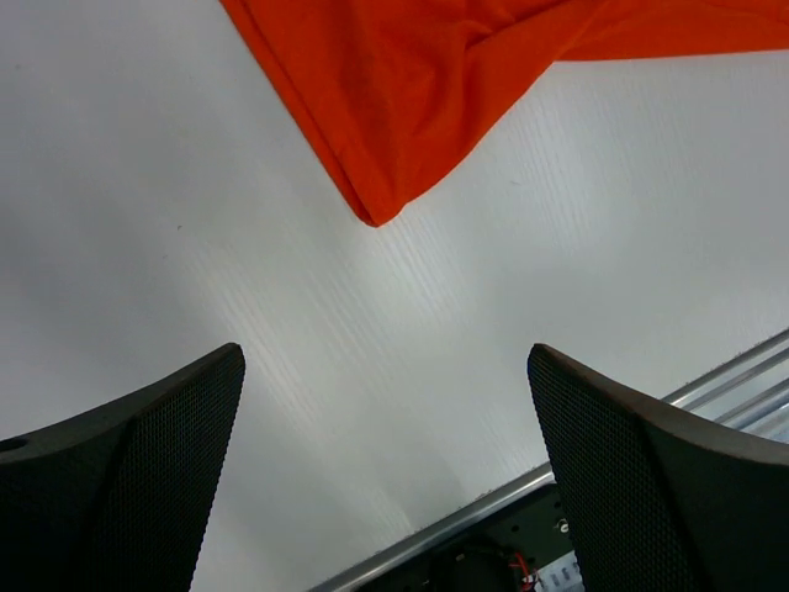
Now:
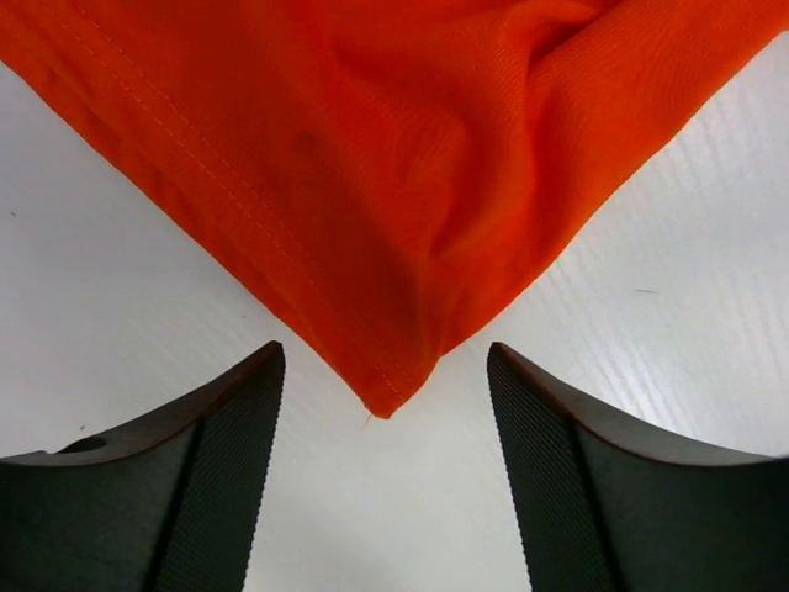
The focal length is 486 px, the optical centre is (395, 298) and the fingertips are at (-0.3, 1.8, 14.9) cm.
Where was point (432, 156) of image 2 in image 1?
[418, 83]
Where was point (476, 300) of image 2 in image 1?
[429, 169]
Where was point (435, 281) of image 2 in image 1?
[411, 151]
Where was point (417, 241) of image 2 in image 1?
[405, 125]
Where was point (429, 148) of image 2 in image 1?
[418, 79]
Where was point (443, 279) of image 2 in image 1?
[415, 151]
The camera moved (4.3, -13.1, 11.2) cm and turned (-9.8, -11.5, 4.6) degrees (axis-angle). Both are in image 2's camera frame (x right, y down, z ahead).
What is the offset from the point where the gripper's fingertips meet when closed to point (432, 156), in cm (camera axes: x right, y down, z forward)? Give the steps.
Same point in image 1: (418, 83)
Lens distortion: small
Corrected for the turn = (418, 83) rotated by (9.8, 11.5, -4.6) degrees = (502, -40)
Parallax in y = -40 − 156 = -196 px
Pixels from centre = -40 − 298 = -338 px
Depth = (focal length × move down − pixels from centre × move ahead) ÷ parallax = (486 × (-13.1) − (-338) × 11.2) ÷ (-196) = (-6366.6 − (-3785.6)) ÷ (-196) = -2581 ÷ (-196) = 13.2 cm
Right of the camera = (x − centre x) × depth ÷ focal length = (432 − 395) × 13.2 ÷ 486 = 1.0 cm
Down from the camera = (y − centre y) × depth ÷ focal length = (156 − 298) × 13.2 ÷ 486 = -3.9 cm
Offset = (right, down, depth) − fingertips = (1.0, -3.9, 13.2) − (-0.3, 1.8, 14.9) = (1.3, -5.7, -1.7) cm
Would the fingertips close on that exact spot? no
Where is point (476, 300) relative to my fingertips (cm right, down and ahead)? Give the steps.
Same point in image 1: (429, 169)
Lens distortion: small
Corrected for the turn = (429, 169) rotated by (9.8, 11.5, -4.6) degrees = (520, 62)
Parallax in y = 62 − 300 = -238 px
Pixels from centre = 62 − 298 = -236 px
Depth = (focal length × move down − pixels from centre × move ahead) ÷ parallax = (486 × (-13.1) − (-236) × 11.2) ÷ (-238) = (-6366.6 − (-2643.2)) ÷ (-238) = -3723.4 ÷ (-238) = 15.6 cm
Right of the camera = (x − centre x) × depth ÷ focal length = (476 − 395) × 15.6 ÷ 486 = 2.6 cm
Down from the camera = (y − centre y) × depth ÷ focal length = (300 − 298) × 15.6 ÷ 486 = 0.1 cm
Offset = (right, down, depth) − fingertips = (2.6, 0.1, 15.6) − (-0.3, 1.8, 14.9) = (2.9, -1.7, 0.7) cm
Would the fingertips close on that exact spot? no
